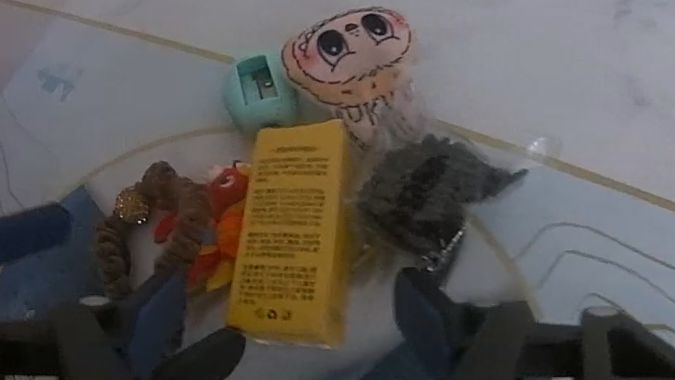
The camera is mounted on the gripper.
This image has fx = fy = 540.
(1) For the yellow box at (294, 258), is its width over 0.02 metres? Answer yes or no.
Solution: Yes.
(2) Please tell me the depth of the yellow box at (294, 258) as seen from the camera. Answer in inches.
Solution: 6.4 inches.
